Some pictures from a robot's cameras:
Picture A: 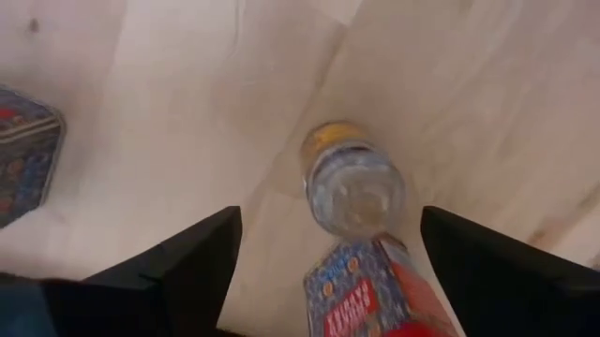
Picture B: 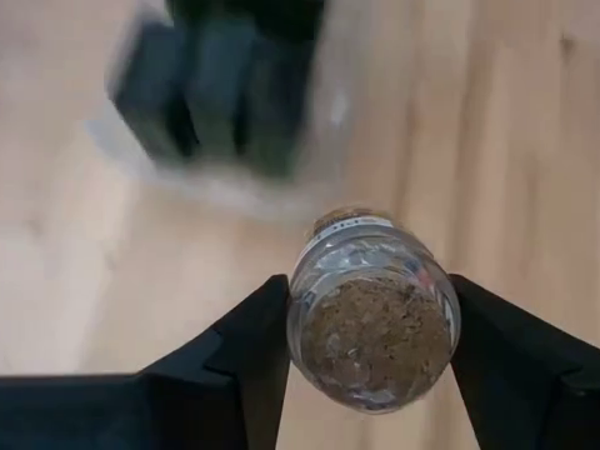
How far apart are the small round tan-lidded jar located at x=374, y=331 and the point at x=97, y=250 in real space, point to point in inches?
10 inches

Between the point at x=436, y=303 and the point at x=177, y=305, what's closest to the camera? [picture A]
It looks like the point at x=177, y=305 is nearer.

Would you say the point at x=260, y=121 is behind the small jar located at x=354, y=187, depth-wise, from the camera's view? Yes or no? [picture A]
yes

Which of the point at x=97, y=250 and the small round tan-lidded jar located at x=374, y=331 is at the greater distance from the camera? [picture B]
The point at x=97, y=250 is further.

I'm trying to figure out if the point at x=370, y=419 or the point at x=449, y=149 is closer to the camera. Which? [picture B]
The point at x=370, y=419, it seems.

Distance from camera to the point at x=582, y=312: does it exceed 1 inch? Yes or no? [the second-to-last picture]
yes

